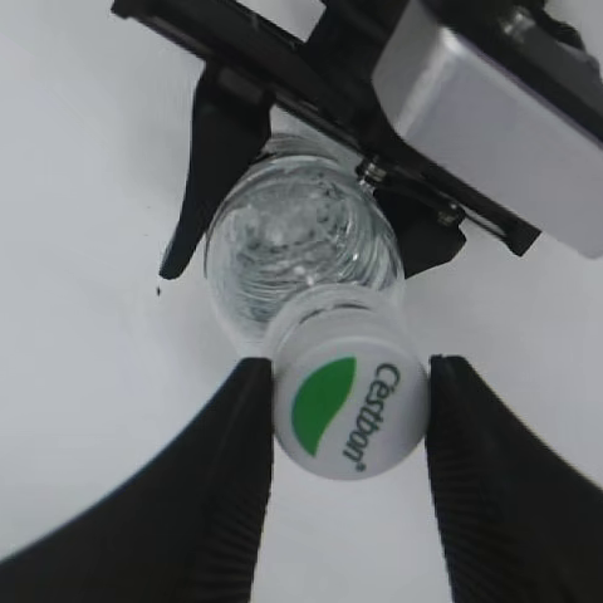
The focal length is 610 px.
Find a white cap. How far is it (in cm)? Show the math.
Pixel: (352, 386)
Edges: (351, 307), (351, 479)
Span in pixels = 479 - 307 = 172 px
Real span: about 3.2 cm
Distance = focal length * real span / span in pixels = 610 * 3.2 / 172 = 11.3 cm
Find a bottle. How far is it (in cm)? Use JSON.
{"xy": [304, 273], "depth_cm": 17.0}
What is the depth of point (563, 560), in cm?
6.1
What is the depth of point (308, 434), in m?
0.112
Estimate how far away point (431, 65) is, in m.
0.114
